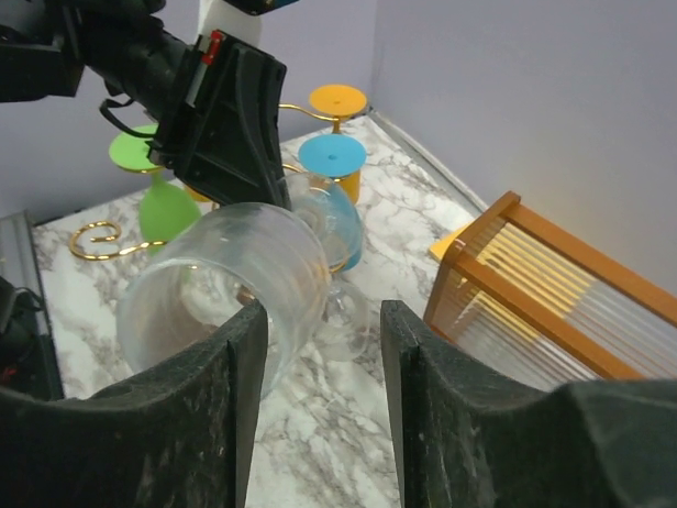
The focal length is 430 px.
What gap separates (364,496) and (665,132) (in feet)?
1.834

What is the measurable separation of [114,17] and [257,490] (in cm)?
49.5

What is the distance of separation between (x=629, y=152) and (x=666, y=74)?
100mm

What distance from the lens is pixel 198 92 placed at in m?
0.278

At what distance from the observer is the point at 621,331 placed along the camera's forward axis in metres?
0.337

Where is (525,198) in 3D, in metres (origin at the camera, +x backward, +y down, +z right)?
(-0.728, -0.094, 0.318)

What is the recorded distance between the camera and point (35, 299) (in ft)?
2.182

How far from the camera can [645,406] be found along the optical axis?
0.033 meters

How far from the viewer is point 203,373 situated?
0.085 m

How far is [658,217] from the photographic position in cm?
54.4

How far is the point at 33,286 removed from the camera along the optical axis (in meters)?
0.687

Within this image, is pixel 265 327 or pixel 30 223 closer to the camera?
pixel 265 327

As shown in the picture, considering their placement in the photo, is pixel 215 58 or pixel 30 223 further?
pixel 30 223

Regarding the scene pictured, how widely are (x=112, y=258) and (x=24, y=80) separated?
473 mm

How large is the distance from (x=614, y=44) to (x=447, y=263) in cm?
38.5

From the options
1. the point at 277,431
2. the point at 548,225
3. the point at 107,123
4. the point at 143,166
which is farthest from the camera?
the point at 107,123

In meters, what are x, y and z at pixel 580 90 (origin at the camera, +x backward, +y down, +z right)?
(-0.570, -0.219, 0.325)

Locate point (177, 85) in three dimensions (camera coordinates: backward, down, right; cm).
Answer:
(-27.9, -10.9, -10.4)

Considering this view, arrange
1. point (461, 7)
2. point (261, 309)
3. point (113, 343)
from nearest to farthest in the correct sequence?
point (261, 309), point (113, 343), point (461, 7)

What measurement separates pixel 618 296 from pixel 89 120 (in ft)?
2.622

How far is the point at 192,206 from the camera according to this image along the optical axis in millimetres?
558

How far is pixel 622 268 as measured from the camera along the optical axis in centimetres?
35.7

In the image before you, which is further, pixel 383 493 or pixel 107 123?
pixel 107 123
